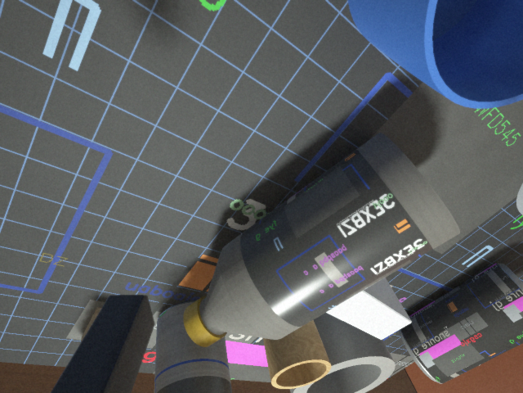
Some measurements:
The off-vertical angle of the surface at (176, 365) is 0°.
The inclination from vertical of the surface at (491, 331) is 41°.
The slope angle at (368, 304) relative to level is 0°.
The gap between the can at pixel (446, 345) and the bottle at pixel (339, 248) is 161 millimetres.
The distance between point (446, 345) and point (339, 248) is 229 millimetres.
